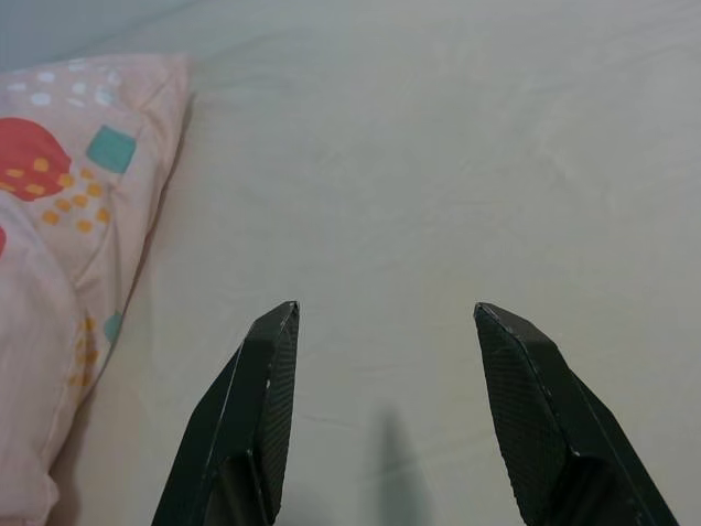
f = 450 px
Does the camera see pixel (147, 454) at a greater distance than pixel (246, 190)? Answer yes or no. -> no
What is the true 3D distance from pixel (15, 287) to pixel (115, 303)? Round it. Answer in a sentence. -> My estimate is 2 in.
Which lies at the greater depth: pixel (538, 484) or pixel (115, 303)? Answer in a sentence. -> My answer is pixel (115, 303).
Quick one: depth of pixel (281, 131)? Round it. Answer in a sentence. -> That's 14 in.
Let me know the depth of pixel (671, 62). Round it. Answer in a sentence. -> The camera is 13 in from pixel (671, 62).
